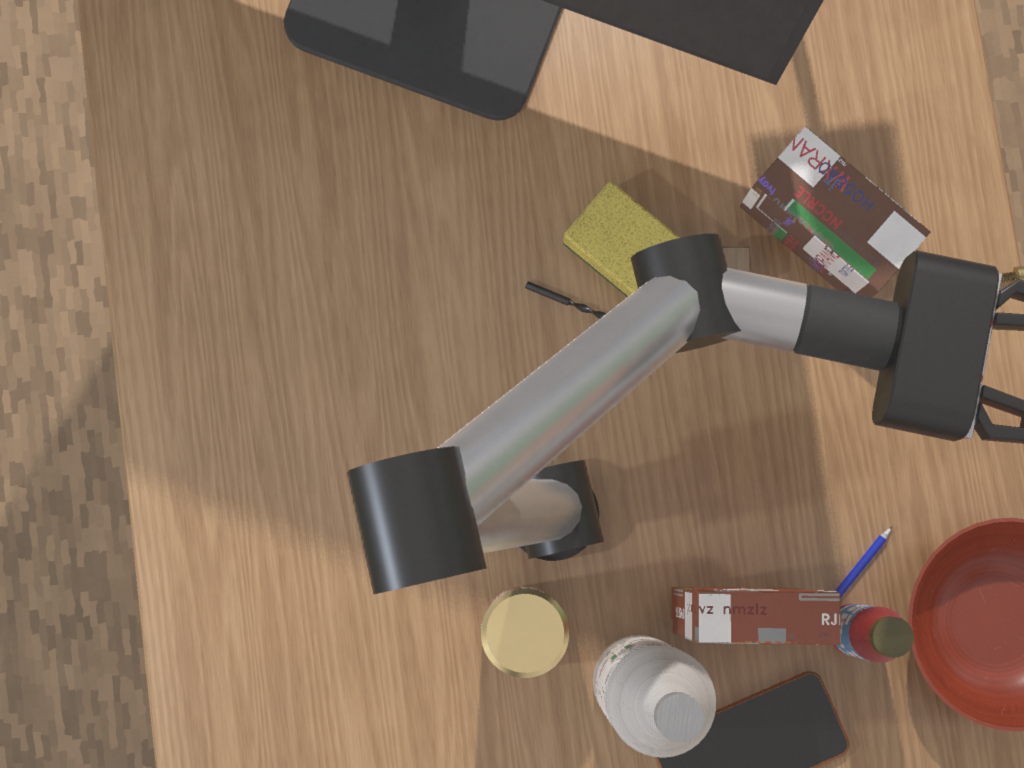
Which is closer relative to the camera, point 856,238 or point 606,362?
point 606,362

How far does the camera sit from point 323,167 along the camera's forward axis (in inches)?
51.46

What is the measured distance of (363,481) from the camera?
747 mm

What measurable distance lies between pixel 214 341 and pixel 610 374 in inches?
20.89

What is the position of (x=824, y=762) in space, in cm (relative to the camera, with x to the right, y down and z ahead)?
(25.3, 30.6, 124.3)

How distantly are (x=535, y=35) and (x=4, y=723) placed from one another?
1361 millimetres

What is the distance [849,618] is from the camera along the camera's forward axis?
119.5cm

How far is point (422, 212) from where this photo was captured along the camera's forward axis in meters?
1.303

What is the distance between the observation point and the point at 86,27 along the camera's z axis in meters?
1.321

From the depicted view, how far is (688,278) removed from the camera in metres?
0.928

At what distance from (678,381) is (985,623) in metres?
0.320

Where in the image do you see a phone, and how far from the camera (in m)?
[771, 730], 1.245 m

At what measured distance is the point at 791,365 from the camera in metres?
1.288

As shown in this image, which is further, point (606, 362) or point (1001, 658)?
point (1001, 658)

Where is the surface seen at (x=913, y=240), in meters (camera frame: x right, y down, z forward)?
(0.320, -0.114, 1.224)

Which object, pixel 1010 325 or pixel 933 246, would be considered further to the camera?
pixel 933 246

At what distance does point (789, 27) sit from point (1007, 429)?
344 millimetres

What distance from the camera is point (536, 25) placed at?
1.312m
